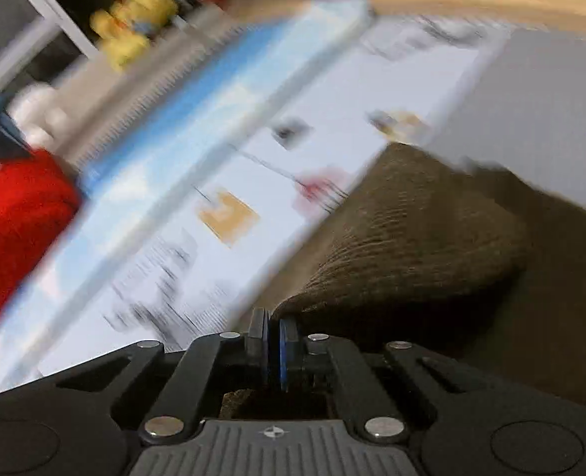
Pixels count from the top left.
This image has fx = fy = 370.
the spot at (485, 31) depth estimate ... 480 mm
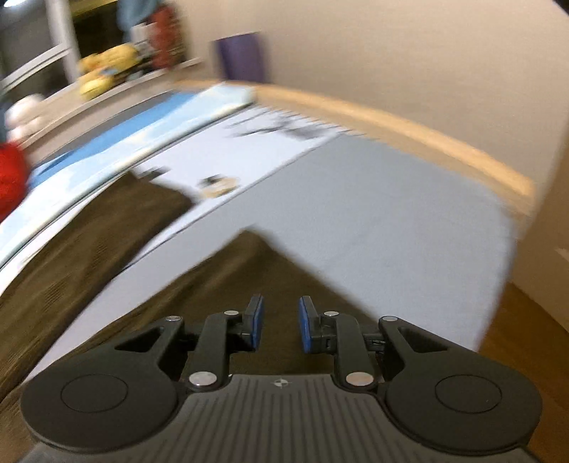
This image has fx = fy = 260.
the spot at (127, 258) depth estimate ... 335 mm
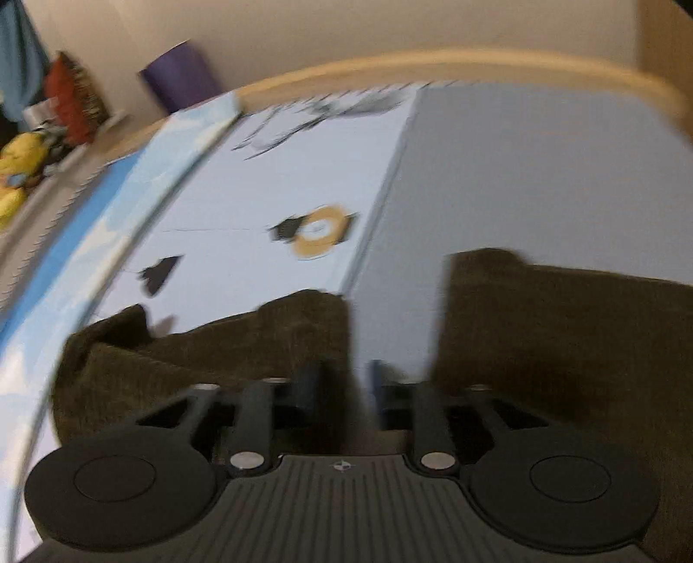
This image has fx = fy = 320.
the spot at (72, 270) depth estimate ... 432 mm
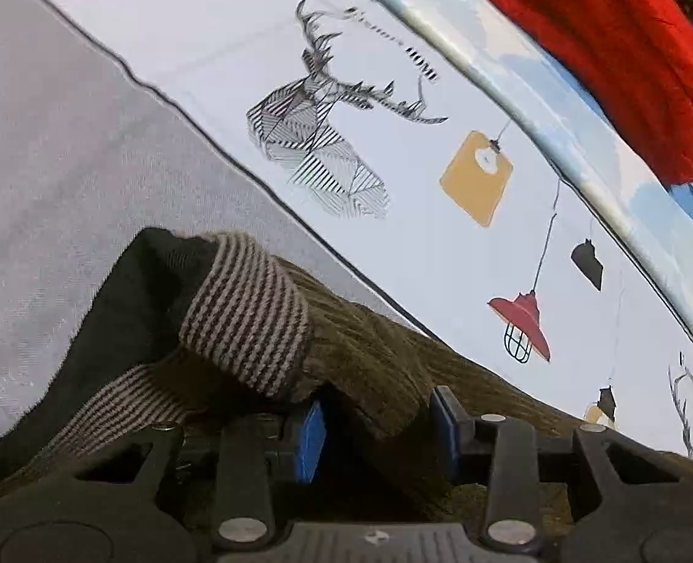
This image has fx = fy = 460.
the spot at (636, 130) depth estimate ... 670 mm
